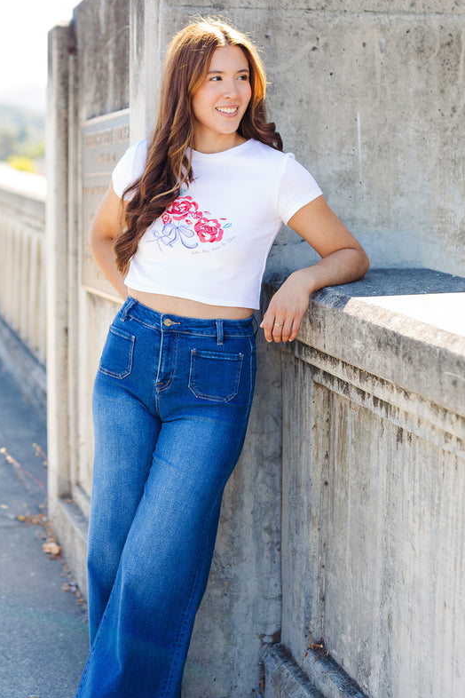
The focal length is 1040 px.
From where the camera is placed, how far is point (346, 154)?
3414mm

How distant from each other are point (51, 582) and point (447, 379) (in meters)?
2.86

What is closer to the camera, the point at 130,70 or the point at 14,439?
the point at 130,70

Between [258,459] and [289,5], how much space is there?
1.47 meters

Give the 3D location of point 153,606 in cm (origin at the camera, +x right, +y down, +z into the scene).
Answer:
(-22, 74, 296)

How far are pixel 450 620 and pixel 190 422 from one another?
3.10ft

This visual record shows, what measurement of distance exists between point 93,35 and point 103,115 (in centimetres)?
41

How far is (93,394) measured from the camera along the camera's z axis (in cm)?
309

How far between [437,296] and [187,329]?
70 centimetres

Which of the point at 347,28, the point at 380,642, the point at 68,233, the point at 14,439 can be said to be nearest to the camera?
the point at 380,642

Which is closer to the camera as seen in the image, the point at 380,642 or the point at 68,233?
the point at 380,642

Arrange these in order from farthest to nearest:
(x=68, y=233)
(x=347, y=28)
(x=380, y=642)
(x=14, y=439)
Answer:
(x=14, y=439)
(x=68, y=233)
(x=347, y=28)
(x=380, y=642)

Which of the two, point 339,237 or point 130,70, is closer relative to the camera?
point 339,237

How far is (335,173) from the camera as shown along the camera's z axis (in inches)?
134

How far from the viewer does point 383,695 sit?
2.75 metres

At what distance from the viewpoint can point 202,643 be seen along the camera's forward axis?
3.46 meters

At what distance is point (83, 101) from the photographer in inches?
184

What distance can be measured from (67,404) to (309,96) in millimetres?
2232

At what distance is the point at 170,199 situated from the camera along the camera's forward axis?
3.00 metres

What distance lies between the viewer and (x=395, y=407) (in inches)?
102

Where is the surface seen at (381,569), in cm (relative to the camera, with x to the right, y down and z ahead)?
(39, 58, 275)

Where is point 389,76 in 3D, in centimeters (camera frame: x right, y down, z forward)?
(51, -89, 340)

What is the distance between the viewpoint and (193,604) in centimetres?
306
